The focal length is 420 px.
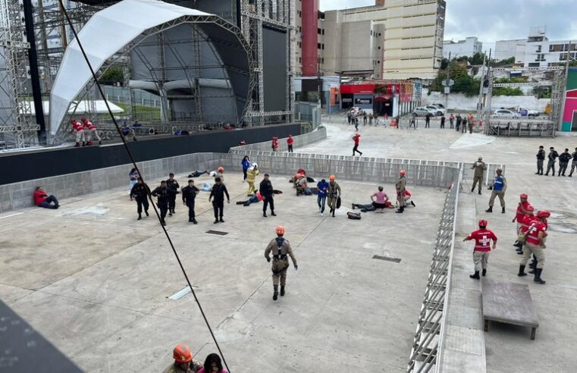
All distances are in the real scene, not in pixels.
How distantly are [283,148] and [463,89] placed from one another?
49.5 metres

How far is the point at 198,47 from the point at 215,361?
3462 cm

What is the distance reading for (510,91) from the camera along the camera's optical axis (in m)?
67.7

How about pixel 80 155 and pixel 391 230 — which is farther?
pixel 80 155

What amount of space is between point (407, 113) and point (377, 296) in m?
66.2

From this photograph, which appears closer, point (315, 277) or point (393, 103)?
point (315, 277)

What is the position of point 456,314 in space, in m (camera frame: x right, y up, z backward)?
(3.28, -2.50, -8.12)

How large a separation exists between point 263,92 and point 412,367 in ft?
107

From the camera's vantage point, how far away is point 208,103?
38594 millimetres

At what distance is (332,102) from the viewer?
6981 cm

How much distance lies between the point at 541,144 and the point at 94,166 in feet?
112

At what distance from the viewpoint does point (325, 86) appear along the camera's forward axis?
6838 cm

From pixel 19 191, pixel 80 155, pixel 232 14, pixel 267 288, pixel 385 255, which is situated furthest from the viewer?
pixel 232 14

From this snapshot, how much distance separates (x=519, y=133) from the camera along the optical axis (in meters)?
40.9

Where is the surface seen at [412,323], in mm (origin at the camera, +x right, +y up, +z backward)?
(2267, -2510, -7617)

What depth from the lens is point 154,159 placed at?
888 inches

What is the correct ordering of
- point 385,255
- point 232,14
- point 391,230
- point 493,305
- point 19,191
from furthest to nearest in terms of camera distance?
point 232,14, point 19,191, point 391,230, point 385,255, point 493,305

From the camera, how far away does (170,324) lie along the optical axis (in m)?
7.54

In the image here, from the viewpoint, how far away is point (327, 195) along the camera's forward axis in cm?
1472

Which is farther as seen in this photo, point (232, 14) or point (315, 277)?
point (232, 14)

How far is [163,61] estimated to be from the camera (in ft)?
124

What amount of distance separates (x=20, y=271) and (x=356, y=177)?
50.0 ft

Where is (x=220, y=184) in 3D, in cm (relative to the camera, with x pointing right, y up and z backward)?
(-219, 6, -1335)
